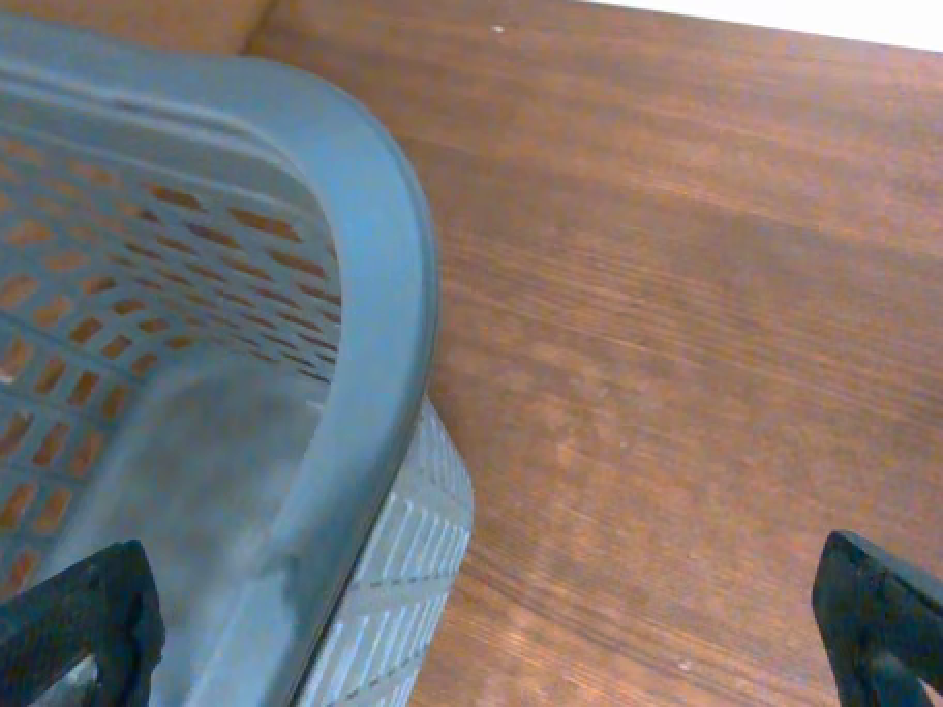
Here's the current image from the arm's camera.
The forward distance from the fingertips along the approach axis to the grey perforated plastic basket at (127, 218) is 0.173 meters.
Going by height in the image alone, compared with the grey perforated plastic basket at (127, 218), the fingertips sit lower.
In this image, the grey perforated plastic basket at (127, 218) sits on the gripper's left.
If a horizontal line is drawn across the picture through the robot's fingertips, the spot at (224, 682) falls below it.
